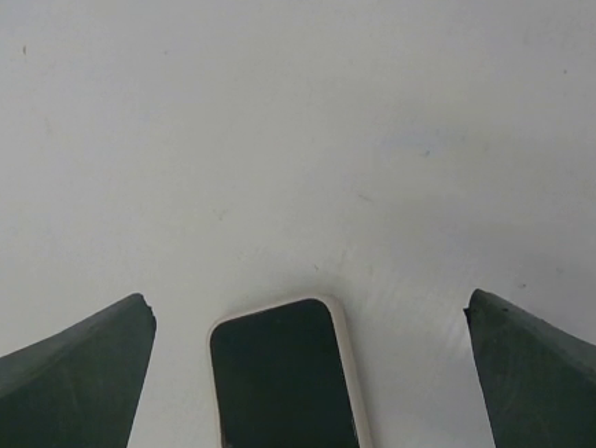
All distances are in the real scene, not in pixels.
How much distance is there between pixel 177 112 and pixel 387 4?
0.139m

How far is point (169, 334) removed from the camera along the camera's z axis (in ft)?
0.987

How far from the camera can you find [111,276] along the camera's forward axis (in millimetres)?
327

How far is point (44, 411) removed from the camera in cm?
9.1

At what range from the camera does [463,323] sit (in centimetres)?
23.8

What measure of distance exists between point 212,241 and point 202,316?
0.139 ft

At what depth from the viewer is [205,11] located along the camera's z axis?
1.126ft

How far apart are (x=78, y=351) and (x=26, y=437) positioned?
2.1 cm

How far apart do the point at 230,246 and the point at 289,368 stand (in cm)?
7.8

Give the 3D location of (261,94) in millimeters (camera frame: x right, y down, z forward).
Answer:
(-21, -74, 311)

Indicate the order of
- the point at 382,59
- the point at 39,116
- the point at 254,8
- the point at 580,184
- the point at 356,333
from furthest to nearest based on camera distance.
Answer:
the point at 39,116
the point at 254,8
the point at 382,59
the point at 356,333
the point at 580,184

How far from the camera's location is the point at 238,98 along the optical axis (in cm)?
31.8

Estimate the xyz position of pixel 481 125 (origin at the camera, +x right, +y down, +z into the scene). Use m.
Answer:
(0.088, -0.047, 0.255)

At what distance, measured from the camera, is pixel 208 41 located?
1.105ft

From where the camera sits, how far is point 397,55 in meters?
0.281

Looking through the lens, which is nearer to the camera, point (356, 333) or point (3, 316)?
point (356, 333)

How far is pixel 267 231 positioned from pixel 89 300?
0.125 metres

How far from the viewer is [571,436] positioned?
0.088 meters

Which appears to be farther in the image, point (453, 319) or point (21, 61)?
point (21, 61)

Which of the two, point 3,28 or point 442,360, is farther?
point 3,28

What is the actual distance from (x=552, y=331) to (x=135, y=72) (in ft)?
1.046

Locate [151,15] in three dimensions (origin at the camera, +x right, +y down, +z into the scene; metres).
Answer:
(-0.097, -0.138, 0.362)

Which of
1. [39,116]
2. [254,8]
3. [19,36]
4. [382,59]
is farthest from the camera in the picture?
[19,36]
